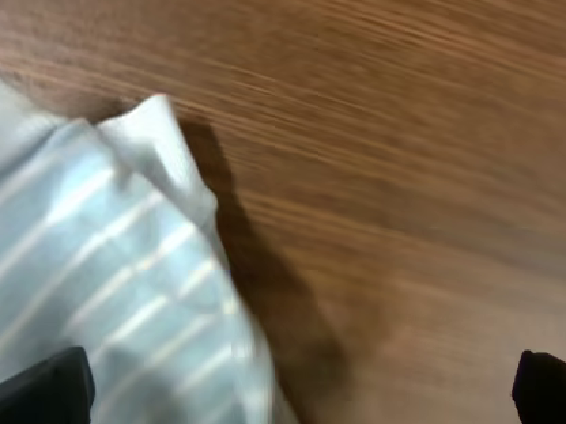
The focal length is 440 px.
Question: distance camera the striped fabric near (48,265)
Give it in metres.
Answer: Somewhere near 0.112 metres.

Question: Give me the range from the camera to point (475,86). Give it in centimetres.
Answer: It's roughly 12.8 centimetres from the lens.

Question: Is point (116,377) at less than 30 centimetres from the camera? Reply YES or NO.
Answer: YES

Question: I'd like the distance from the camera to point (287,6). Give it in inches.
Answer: Roughly 5.0 inches from the viewpoint.

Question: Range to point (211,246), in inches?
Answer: Roughly 4.6 inches.

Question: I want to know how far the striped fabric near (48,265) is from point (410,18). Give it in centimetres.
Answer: That's roughly 11.9 centimetres.

